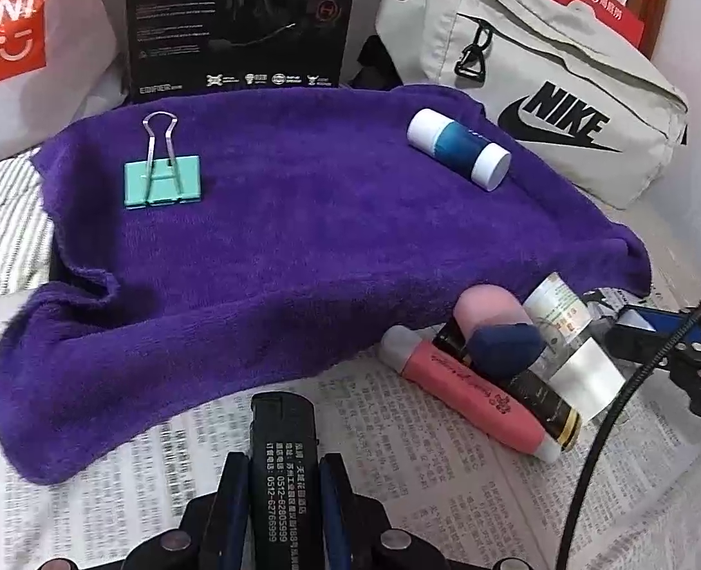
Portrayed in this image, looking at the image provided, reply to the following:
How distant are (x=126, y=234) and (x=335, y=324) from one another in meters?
0.119

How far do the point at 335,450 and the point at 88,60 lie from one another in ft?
1.144

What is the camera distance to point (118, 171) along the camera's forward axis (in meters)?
0.208

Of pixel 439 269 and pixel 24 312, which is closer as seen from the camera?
pixel 24 312

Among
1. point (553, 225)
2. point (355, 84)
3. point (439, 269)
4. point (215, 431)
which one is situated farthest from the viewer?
point (355, 84)

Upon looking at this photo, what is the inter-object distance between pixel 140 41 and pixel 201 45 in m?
0.057

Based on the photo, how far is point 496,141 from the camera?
1.037ft

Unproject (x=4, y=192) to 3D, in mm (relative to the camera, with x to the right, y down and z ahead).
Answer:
(-242, -85, 202)

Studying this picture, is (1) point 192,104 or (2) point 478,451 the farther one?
(1) point 192,104

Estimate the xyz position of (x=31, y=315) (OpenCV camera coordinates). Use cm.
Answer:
(-9.8, 0.5, 9.4)

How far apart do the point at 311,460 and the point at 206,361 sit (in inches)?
1.80

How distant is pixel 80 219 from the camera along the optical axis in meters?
0.148

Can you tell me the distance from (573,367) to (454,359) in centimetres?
5.8

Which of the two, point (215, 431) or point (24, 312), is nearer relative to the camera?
point (24, 312)

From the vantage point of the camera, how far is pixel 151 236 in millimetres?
178

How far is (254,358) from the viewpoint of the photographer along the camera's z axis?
0.415ft

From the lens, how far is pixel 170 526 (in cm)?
9.5

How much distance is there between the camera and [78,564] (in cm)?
7.6

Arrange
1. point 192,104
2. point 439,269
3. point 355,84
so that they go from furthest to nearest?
point 355,84 → point 192,104 → point 439,269

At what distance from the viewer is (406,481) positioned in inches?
4.88

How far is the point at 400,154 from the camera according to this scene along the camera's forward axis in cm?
29.3

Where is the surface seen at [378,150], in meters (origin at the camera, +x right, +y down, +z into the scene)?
(0.023, -0.103, 0.289)

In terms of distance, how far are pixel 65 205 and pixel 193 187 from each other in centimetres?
7.3
